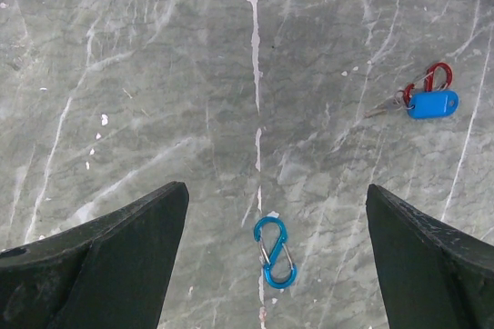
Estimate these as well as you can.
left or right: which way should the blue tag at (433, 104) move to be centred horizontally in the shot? left
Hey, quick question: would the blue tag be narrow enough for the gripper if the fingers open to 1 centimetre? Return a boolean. False
